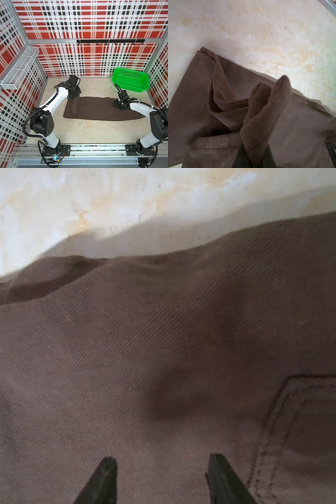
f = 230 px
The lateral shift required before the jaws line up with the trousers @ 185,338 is 1 centimeter right.
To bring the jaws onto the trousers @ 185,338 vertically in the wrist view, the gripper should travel 4 centimeters up.
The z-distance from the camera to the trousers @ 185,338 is 10 centimeters.
